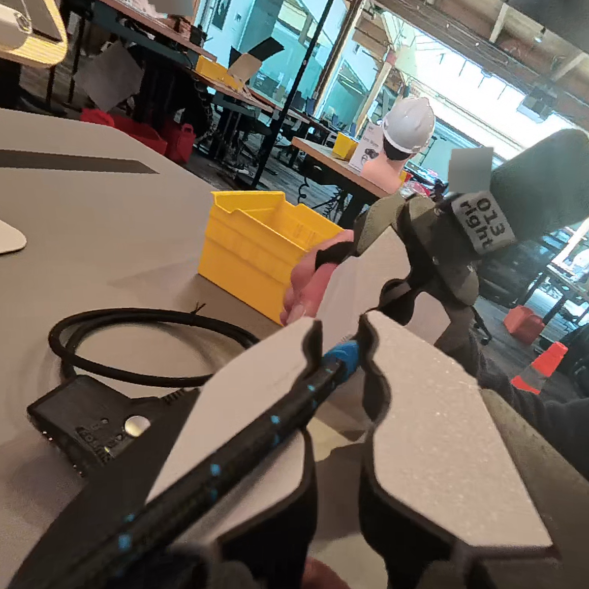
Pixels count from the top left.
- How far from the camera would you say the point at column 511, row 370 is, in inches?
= 124.6
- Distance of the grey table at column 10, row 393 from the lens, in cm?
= 27.7
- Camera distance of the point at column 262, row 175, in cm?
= 497.2
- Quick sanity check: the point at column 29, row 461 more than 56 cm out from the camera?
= No
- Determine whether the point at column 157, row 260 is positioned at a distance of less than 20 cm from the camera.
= No
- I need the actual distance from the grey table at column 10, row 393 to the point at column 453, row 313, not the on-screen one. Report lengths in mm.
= 281
